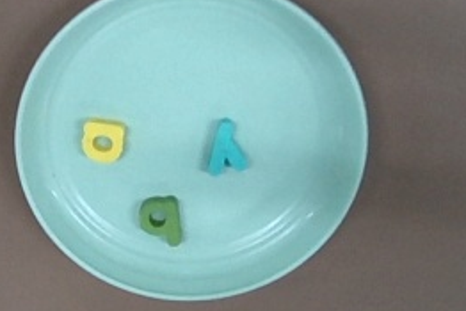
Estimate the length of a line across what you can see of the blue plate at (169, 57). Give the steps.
Physical span ≈ 19.7 cm
Edge pixels: (15, 137), (365, 137)
Span in the image = 365 - 15 = 350 px
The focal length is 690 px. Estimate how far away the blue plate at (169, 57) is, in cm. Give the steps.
Depth = focal length * physical span / span in the image = 690 * 19.7 / 350 = 38.8 cm
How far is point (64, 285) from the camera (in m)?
0.449
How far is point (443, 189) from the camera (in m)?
0.424
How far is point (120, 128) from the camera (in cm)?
40.0
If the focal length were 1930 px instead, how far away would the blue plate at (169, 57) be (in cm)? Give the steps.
Depth = focal length * physical span / span in the image = 1930 * 19.7 / 350 = 108.6 cm
